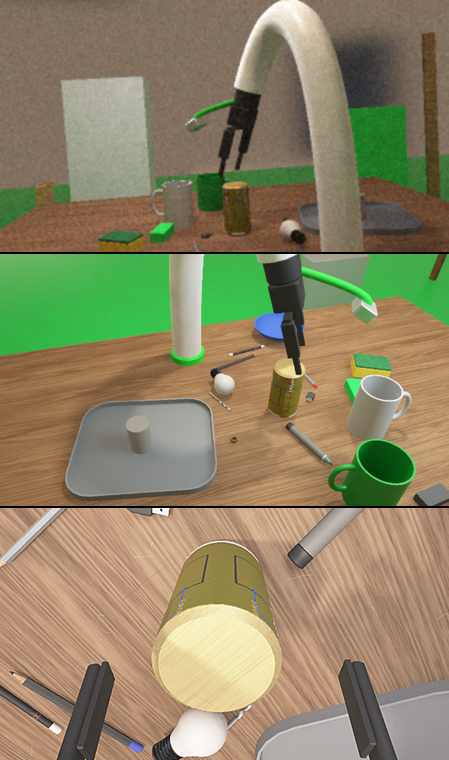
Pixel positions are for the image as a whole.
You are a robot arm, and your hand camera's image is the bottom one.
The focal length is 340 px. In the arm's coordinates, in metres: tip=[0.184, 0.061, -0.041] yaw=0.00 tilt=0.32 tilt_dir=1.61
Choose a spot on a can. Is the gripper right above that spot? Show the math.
Can: at (218, 632)
Where the gripper would land: (227, 635)
Error right in the picture ≈ -0.004 m
Error up in the picture ≈ 0.001 m
Picture right, in the arm's axes = (cos(yaw), sin(yaw)) = (cos(0.00), sin(0.00)) = (1.000, 0.000)
Picture up, in the arm's axes = (-sin(yaw), cos(yaw)) = (0.000, 1.000)
Move = error right * picture right + error up * picture up = -0.004 * (1.000, 0.000) + 0.001 * (0.000, 1.000) = (-0.004, 0.001) m
Target = tip + move = (0.184, 0.061) + (-0.004, 0.001) = (0.180, 0.062) m
Distance to move = sqrt((-0.004)^2 + 0.001^2) = 0.004 m
Lined up (within 0.02 m)? 0.004 < 0.02, so yes
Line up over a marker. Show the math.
Marker: at (349, 508)
Where the gripper would land: (227, 635)
Error right in the picture ≈ 0.083 m
Error up in the picture ≈ 0.039 m
Picture right, in the arm's axes = (cos(yaw), sin(yaw)) = (cos(0.00), sin(0.00)) = (1.000, 0.000)
Picture up, in the arm's axes = (-sin(yaw), cos(yaw)) = (0.000, 1.000)
Move = error right * picture right + error up * picture up = 0.083 * (1.000, 0.000) + 0.039 * (0.000, 1.000) = (0.083, 0.039) m
Target = tip + move = (0.184, 0.061) + (0.083, 0.039) = (0.267, 0.100) m
Distance to move = sqrt(0.083^2 + 0.039^2) = 0.092 m
Already lined up (within 0.02 m)? 0.092 >= 0.02, so no
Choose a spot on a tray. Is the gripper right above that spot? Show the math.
Tray: at (416, 734)
Where the gripper would land: (227, 635)
Error right in the picture ≈ 0.195 m
Error up in the picture ≈ -0.191 m
Picture right, in the arm's axes = (cos(yaw), sin(yaw)) = (cos(0.00), sin(0.00)) = (1.000, 0.000)
Picture up, in the arm's axes = (-sin(yaw), cos(yaw)) = (0.000, 1.000)
Move = error right * picture right + error up * picture up = 0.195 * (1.000, 0.000) + (-0.191) * (0.000, 1.000) = (0.195, -0.191) m
Target = tip + move = (0.184, 0.061) + (0.195, -0.191) = (0.379, -0.130) m
Distance to move = sqrt(0.195^2 + (-0.191)^2) = 0.273 m
Lined up (within 0.02 m)? 0.273 >= 0.02, so no
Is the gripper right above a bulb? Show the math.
Bulb: at (192, 737)
Where the gripper would land: (227, 635)
Error right in the picture ≈ -0.033 m
Error up in the picture ≈ -0.150 m
Picture right, in the arm's axes = (cos(yaw), sin(yaw)) = (cos(0.00), sin(0.00)) = (1.000, 0.000)
Picture up, in the arm's axes = (-sin(yaw), cos(yaw)) = (0.000, 1.000)
Move = error right * picture right + error up * picture up = -0.033 * (1.000, 0.000) + (-0.150) * (0.000, 1.000) = (-0.033, -0.150) m
Target = tip + move = (0.184, 0.061) + (-0.033, -0.150) = (0.151, -0.089) m
Distance to move = sqrt((-0.033)^2 + (-0.150)^2) = 0.154 m
Lined up (within 0.02 m)? 0.154 >= 0.02, so no
